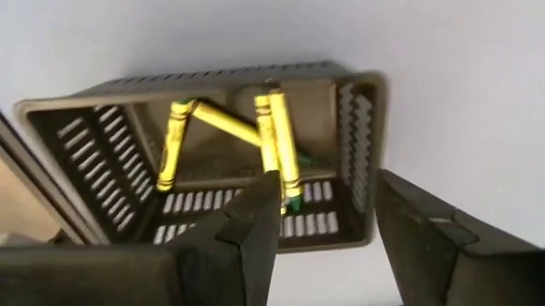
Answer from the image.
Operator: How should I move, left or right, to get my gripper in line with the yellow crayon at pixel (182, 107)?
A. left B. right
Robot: A
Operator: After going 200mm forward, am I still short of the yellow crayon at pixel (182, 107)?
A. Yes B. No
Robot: B
